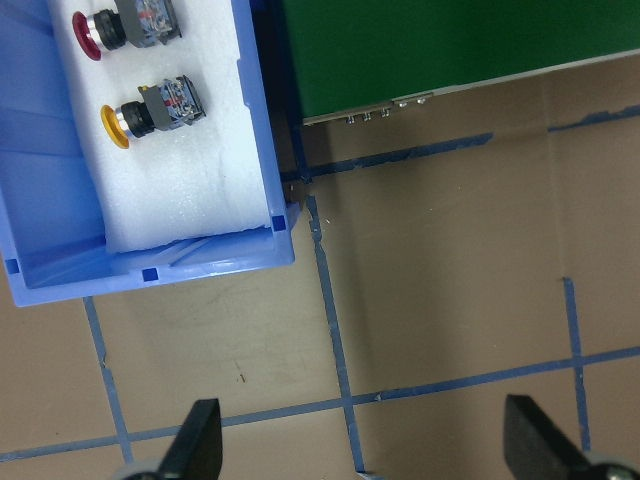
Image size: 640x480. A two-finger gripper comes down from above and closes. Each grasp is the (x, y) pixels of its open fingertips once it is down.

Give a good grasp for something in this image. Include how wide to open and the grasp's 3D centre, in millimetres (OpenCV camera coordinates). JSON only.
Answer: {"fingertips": [[107, 102], [206, 127]], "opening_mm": 90, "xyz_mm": [-147, -112, 411]}

